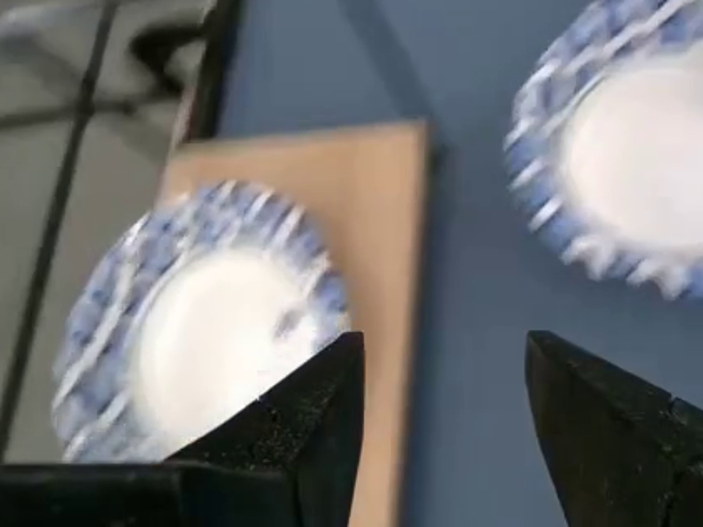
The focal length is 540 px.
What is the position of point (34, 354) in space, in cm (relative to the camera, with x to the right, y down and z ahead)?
(-87.7, 25.3, 156.8)

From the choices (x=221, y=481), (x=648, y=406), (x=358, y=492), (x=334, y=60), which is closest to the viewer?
(x=221, y=481)

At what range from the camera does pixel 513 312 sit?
0.331 m

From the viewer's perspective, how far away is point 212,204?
0.337m

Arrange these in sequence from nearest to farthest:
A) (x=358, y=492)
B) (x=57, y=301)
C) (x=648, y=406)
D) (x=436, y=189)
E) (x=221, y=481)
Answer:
(x=221, y=481) < (x=648, y=406) < (x=358, y=492) < (x=436, y=189) < (x=57, y=301)

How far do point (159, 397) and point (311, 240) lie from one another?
140 millimetres

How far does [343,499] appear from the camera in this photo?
84 millimetres

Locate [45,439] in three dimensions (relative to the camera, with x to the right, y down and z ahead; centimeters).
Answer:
(-78.8, 45.7, 146.0)

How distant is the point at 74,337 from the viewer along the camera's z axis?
33.5 centimetres

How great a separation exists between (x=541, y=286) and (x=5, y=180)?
6.501 ft

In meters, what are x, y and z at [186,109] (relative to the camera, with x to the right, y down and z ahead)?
(-0.147, -0.139, 0.497)

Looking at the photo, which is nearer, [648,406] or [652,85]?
[648,406]

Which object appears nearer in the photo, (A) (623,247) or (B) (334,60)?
(A) (623,247)

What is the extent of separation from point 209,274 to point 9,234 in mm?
1708

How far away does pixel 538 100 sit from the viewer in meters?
0.325

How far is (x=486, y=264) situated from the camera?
1.144 feet

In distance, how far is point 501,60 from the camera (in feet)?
1.288

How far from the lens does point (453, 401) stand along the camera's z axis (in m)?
0.332

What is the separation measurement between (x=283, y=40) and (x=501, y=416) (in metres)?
0.377

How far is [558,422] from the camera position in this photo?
86 mm

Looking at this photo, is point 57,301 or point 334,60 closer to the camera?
point 334,60

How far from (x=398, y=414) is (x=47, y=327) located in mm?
1548

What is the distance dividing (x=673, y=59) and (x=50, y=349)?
1.644 meters
